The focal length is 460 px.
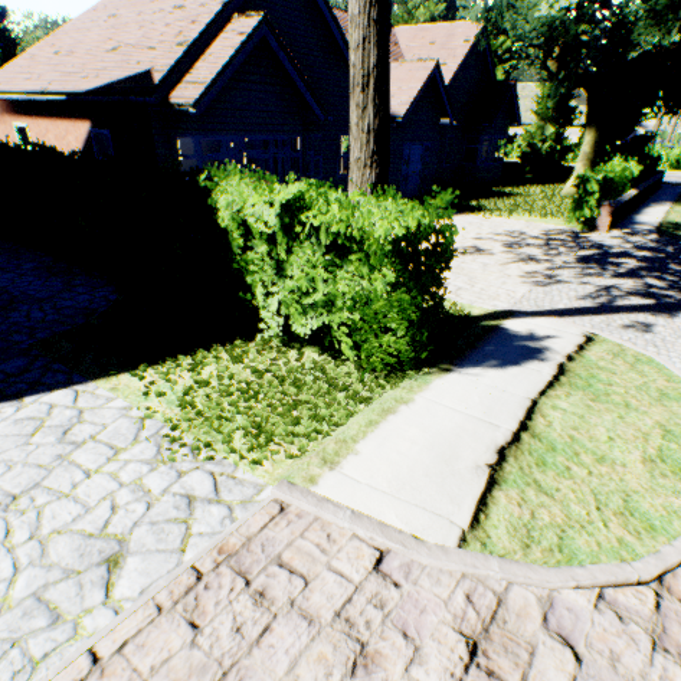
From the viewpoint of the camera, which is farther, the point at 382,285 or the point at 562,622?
the point at 382,285

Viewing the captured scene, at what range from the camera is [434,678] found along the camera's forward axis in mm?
2656

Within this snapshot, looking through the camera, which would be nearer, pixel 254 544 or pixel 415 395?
pixel 254 544

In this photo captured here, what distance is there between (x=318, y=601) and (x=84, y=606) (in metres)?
1.64

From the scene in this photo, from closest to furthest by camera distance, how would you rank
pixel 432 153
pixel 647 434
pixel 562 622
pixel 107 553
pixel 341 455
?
pixel 562 622 → pixel 107 553 → pixel 341 455 → pixel 647 434 → pixel 432 153

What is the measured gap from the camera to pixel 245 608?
3.10 m

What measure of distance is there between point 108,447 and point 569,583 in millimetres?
4419

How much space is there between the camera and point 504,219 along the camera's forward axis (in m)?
17.6

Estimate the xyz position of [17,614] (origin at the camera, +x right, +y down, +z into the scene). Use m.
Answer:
(-2.21, 1.88, 3.08)

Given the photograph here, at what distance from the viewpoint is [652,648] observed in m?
2.85

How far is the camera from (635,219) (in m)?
17.9

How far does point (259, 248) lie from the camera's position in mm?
6722

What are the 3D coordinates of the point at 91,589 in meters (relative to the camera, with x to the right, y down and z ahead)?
(-1.80, 1.82, 3.26)

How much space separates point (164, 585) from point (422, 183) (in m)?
22.8

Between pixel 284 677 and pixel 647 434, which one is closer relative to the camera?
pixel 284 677

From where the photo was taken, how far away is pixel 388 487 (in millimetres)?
4141

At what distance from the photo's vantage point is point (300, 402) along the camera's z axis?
18.3 ft

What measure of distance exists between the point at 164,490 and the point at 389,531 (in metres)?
2.10

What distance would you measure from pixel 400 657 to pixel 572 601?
135 cm

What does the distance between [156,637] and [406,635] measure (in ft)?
5.43

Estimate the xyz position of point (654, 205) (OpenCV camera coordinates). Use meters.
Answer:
(14.72, -6.24, 21.71)

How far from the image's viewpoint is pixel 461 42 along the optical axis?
985 inches

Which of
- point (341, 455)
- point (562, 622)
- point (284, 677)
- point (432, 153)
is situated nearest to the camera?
point (284, 677)
